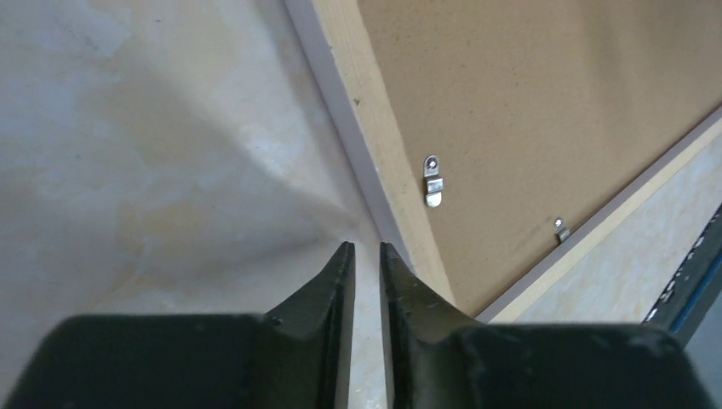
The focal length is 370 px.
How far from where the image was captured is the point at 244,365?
31 millimetres

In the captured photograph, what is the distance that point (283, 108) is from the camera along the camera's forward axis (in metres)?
0.134

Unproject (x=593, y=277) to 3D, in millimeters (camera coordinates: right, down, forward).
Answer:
(176, 57, 285)

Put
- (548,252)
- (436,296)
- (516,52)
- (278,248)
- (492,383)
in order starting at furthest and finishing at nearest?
(548,252) > (516,52) > (278,248) > (436,296) > (492,383)

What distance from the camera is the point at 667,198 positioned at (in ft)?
1.031

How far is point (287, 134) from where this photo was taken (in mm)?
137

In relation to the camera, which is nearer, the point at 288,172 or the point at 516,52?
the point at 288,172

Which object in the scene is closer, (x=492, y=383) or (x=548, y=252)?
(x=492, y=383)

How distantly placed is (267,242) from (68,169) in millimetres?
66

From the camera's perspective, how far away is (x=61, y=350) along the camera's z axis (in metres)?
0.032

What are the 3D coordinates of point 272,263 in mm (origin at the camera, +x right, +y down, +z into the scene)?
(-38, 24, 147)

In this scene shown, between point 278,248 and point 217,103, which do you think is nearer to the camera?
point 217,103

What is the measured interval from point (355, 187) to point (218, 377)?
129 millimetres

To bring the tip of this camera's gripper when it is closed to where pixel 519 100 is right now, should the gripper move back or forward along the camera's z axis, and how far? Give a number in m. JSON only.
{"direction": "forward", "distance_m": 0.032}

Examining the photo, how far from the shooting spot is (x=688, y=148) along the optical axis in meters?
0.272

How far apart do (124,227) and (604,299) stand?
0.342 m

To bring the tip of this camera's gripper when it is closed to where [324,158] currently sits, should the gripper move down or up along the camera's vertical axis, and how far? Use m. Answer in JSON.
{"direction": "up", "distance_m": 0.038}

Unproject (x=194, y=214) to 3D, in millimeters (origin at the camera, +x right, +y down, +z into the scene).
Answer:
(-60, 3, 128)

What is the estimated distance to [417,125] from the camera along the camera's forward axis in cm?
15.5

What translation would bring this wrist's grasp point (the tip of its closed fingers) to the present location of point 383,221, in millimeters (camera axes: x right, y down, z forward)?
(7, -12, 9)

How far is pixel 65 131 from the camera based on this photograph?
105mm

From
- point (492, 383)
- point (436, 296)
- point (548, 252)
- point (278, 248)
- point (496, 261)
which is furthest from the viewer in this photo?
point (548, 252)

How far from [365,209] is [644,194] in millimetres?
215

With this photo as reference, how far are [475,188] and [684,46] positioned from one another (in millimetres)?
199

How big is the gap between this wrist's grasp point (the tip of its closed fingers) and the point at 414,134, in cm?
5.3

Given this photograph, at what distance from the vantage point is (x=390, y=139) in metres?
0.139

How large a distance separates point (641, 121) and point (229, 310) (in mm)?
274
